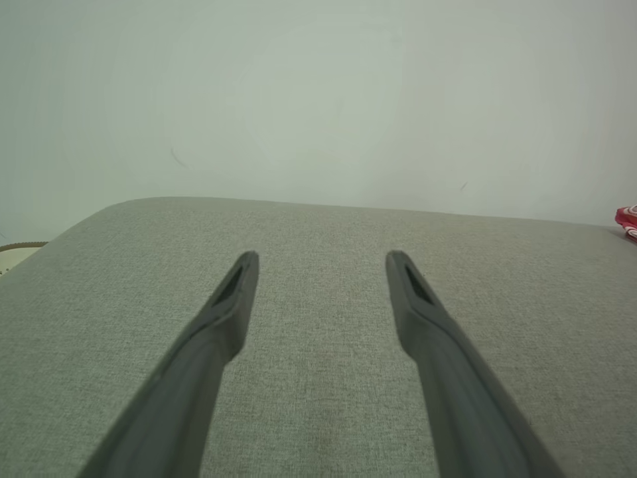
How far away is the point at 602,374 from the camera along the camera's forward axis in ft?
0.736

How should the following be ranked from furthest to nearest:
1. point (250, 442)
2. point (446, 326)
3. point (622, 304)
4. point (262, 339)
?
point (622, 304) → point (262, 339) → point (250, 442) → point (446, 326)

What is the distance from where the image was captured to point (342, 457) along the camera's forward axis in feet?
0.567

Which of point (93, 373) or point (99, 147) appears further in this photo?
point (99, 147)

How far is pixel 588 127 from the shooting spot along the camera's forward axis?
0.562 meters

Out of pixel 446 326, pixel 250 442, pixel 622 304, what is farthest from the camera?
pixel 622 304

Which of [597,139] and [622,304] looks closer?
[622,304]

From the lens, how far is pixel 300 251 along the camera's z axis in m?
0.332

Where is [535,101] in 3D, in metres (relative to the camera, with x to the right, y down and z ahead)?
(0.374, -0.237, 0.544)

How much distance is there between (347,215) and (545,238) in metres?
0.254

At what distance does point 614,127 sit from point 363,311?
2.095 ft

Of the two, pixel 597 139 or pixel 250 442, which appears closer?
pixel 250 442

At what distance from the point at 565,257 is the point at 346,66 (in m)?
0.417

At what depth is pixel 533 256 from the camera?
359 millimetres

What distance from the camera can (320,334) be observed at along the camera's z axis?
0.784ft

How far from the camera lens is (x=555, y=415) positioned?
0.199 metres

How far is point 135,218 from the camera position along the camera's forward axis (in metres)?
0.399

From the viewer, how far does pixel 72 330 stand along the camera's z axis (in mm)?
233

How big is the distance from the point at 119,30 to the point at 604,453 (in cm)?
74.3

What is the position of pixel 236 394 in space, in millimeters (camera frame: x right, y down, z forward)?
(-50, 95, 199)

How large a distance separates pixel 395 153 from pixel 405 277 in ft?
1.746

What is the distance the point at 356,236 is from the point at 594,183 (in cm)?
55.7

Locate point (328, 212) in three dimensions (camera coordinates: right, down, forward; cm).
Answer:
(1.2, -3.5, 42.9)
